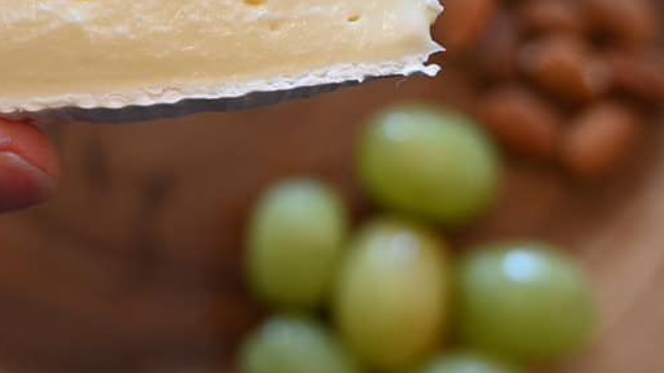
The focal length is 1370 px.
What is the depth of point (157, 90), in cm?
15.3
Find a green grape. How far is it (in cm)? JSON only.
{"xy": [391, 293], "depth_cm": 22.2}
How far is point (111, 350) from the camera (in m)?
0.240
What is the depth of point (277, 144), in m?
0.252
